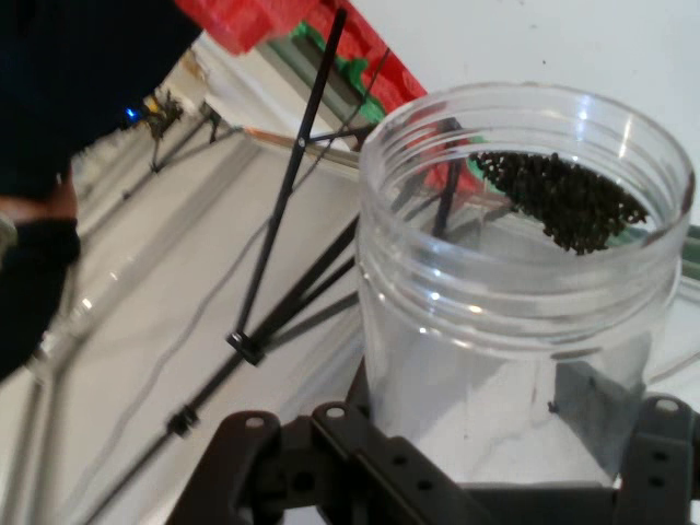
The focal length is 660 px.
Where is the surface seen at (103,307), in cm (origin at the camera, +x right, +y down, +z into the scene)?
(-106.4, 19.7, 287.0)

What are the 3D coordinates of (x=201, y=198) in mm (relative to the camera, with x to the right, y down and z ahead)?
(-646, -279, 2884)

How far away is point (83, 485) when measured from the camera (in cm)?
188.5

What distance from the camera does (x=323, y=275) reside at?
1.023 metres

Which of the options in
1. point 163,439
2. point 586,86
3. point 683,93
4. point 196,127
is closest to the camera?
point 683,93

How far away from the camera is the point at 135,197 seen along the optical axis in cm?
360.5

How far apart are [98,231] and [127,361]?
1586 millimetres

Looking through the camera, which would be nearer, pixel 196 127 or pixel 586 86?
pixel 586 86

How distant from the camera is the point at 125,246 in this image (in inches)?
124.84

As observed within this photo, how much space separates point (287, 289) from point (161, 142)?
7.286ft

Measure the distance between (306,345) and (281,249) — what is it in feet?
2.304

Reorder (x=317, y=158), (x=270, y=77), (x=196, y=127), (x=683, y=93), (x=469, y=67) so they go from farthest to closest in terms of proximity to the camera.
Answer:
(x=196, y=127) → (x=317, y=158) → (x=270, y=77) → (x=469, y=67) → (x=683, y=93)

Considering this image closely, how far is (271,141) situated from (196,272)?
645 mm

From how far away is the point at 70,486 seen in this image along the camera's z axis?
75.69 inches

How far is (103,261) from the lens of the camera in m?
3.253

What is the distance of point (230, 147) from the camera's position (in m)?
3.019

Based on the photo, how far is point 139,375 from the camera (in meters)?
2.125

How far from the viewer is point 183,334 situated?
2.108 metres

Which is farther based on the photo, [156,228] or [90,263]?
[90,263]

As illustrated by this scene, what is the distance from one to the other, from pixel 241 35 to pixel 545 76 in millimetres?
381

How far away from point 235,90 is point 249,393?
87.9 cm

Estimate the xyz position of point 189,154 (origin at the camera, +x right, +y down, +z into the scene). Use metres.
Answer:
(-0.814, -0.547, 3.366)

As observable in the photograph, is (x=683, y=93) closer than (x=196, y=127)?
Yes
